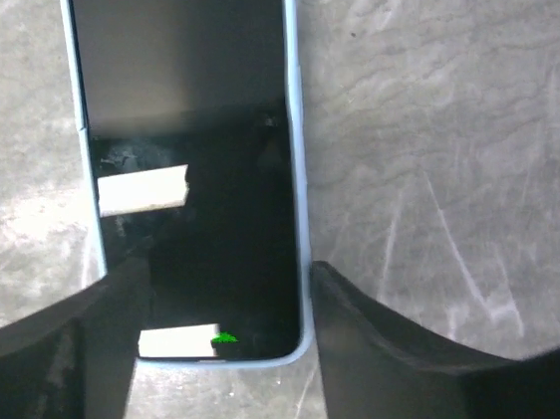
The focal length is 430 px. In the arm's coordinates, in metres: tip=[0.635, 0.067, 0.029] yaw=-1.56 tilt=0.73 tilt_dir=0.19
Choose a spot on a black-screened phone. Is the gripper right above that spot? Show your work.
Black-screened phone: pixel (192, 206)
Spot straight below the gripper: (229, 265)
Offset right in the picture ≈ -0.013 m
Offset up in the picture ≈ 0.021 m
Picture right, in the arm's axes = (cos(yaw), sin(yaw)) = (cos(-1.56), sin(-1.56)) = (0.011, -1.000)
Picture up, in the arm's axes = (-sin(yaw), cos(yaw)) = (1.000, 0.011)
Move = offset right · picture right + offset up · picture up = -0.013 · (0.011, -1.000) + 0.021 · (1.000, 0.011) = (0.021, 0.013) m
Target = tip + move = (0.635, 0.067) + (0.021, 0.013) = (0.656, 0.080) m
Distance to move = √(0.021² + 0.013²) = 0.025 m
Lined up (within 0.02 m)? 0.025 ≥ 0.02, so no
